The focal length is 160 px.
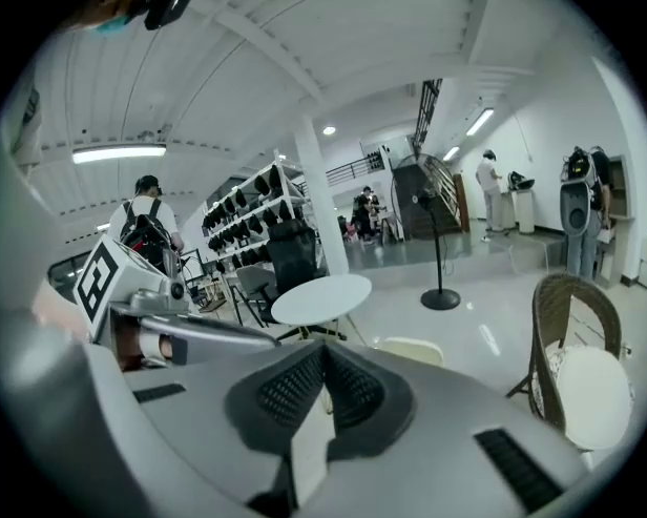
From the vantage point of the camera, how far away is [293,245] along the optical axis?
146.0 centimetres

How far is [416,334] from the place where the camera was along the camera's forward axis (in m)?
1.08

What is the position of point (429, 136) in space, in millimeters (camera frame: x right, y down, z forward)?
(2878, -3408, 3224)

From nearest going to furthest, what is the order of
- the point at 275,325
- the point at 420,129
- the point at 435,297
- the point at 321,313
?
the point at 321,313 < the point at 435,297 < the point at 275,325 < the point at 420,129

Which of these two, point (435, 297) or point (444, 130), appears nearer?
point (435, 297)

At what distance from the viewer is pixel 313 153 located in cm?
184.1

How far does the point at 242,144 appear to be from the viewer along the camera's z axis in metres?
2.22

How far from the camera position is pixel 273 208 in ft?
5.71

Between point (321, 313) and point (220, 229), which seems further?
point (220, 229)

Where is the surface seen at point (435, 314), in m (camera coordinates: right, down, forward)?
(1.014, 0.508, 1.219)

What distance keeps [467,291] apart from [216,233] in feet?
11.45

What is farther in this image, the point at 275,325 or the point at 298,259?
the point at 275,325

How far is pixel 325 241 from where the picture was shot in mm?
2064

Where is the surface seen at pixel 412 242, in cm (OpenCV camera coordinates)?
(180.5, -34.5, 297.0)

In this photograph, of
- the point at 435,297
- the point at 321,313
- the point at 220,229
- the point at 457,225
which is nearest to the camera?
the point at 321,313

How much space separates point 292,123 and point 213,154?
1371 millimetres

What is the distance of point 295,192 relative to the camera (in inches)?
69.49

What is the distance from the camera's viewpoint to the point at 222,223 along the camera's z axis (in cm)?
229.1

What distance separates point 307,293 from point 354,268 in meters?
1.58

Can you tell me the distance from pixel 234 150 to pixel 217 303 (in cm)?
254.2

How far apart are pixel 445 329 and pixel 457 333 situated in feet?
0.33

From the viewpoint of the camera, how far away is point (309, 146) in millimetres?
1827

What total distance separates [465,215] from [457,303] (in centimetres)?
263.5
